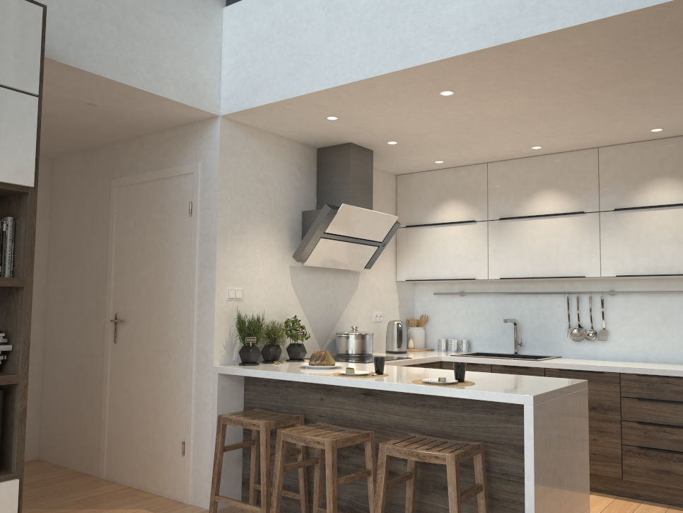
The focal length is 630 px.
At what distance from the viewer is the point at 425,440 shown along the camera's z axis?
2.94m

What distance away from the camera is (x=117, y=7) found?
11.1 ft

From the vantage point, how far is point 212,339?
383cm

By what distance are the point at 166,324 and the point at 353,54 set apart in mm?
2083

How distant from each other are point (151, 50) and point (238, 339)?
5.87ft

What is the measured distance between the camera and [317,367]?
12.1 ft

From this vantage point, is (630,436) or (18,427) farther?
(630,436)

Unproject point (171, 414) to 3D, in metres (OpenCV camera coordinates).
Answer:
(-1.09, 1.01, 4.01)

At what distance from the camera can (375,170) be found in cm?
533

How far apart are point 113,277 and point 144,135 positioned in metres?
1.03

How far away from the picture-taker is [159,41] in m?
3.59

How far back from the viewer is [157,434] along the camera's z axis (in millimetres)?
4075

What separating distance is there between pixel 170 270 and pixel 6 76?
1.78 meters

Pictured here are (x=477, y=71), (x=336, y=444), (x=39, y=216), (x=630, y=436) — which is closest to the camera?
(x=336, y=444)

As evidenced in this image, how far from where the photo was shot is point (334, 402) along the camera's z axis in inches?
138

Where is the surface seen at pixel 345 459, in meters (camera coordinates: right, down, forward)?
(0.02, 1.12, 3.44)

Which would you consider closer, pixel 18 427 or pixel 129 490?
pixel 18 427

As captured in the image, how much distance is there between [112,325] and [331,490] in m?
2.33

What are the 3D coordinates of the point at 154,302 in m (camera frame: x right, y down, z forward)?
(-1.25, 0.31, 4.19)

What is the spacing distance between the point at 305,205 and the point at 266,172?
0.45 meters

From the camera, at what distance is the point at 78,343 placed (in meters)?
4.71

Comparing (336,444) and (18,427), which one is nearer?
(18,427)

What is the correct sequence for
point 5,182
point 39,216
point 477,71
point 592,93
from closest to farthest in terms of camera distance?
point 5,182, point 477,71, point 592,93, point 39,216
